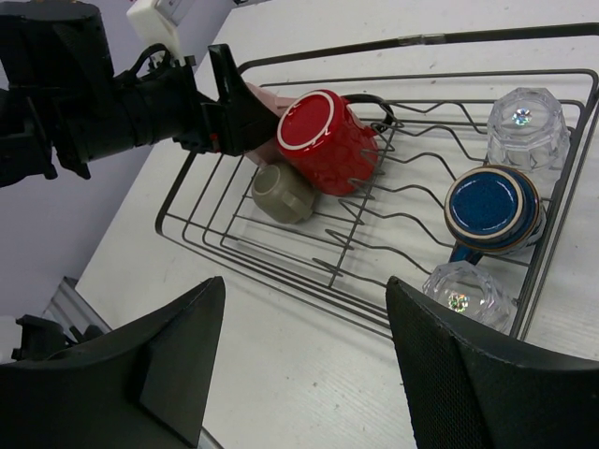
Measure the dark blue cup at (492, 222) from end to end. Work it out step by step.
Actual size ≈ 6.3 cm
Opposite edges: (476, 168), (502, 254)
Size in pixels = sqrt((502 - 476)^2 + (254 - 168)^2) = 90 px
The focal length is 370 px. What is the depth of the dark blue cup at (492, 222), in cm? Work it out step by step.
Depth = focal length * actual size / size in pixels = 370 * 6.3 / 90 = 25.9 cm
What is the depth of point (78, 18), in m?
0.26
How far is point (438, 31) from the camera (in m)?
0.46
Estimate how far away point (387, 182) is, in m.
0.42
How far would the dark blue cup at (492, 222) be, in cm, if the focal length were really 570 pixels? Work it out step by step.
Depth = focal length * actual size / size in pixels = 570 * 6.3 / 90 = 39.9 cm
